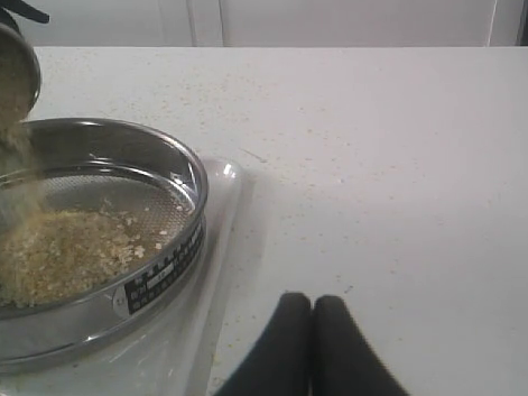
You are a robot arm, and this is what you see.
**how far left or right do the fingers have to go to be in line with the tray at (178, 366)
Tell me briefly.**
74 millimeters to the left or so.

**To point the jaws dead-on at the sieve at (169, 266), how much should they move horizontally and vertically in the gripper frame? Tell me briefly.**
Go 85 millimeters to the left and 93 millimeters down.

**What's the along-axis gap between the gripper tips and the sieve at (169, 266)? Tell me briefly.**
201 millimeters ahead.

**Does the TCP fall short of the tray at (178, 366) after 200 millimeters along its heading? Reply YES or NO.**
NO

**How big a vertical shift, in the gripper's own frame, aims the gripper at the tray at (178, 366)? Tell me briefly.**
Roughly 136 millimeters down.

